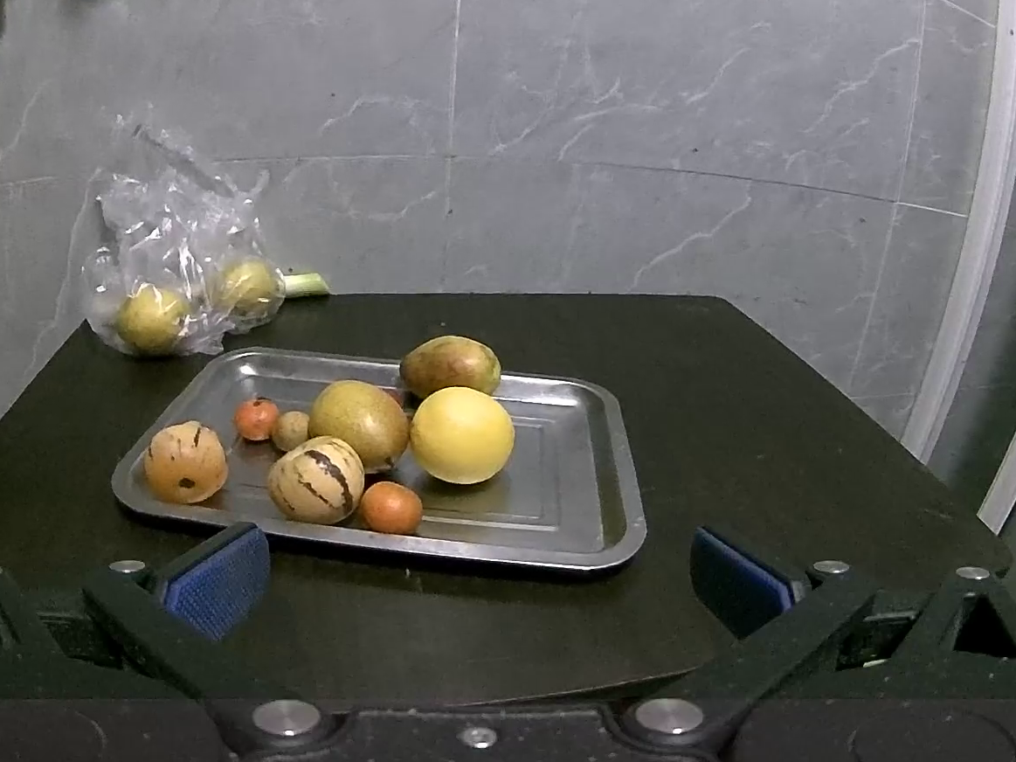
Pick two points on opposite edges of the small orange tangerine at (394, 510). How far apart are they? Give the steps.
True size: about 3.3 cm
Endpoints: (359, 500), (422, 518)
Apparent size = sqrt((422 - 359)^2 + (518 - 500)^2) = 66 px
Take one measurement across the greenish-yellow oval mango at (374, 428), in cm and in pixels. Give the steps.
True size: about 6.0 cm
Endpoints: (317, 395), (406, 447)
Apparent size = sqrt((406 - 317)^2 + (447 - 395)^2) = 103 px
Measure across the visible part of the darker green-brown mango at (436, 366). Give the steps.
True size: about 6.7 cm
Endpoints: (401, 369), (499, 362)
Apparent size = sqrt((499 - 401)^2 + (369 - 362)^2) = 98 px
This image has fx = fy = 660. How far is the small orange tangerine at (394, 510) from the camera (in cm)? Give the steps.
Depth = focal length * true size / apparent size = 660 * 3.3 / 66 = 33.0 cm
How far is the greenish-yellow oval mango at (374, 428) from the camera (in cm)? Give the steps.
Depth = focal length * true size / apparent size = 660 * 6.0 / 103 = 38.4 cm
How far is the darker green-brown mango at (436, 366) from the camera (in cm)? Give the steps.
Depth = focal length * true size / apparent size = 660 * 6.7 / 98 = 45.1 cm
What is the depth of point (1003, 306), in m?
0.81
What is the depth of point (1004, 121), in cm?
65.5
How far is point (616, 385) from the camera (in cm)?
50.9
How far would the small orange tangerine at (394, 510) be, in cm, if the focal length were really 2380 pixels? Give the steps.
Depth = focal length * true size / apparent size = 2380 * 3.3 / 66 = 119.0 cm
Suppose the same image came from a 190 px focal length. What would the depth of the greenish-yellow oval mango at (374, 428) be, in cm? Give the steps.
Depth = focal length * true size / apparent size = 190 * 6.0 / 103 = 11.1 cm
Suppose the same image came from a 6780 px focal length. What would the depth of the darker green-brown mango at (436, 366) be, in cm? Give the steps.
Depth = focal length * true size / apparent size = 6780 * 6.7 / 98 = 463.5 cm
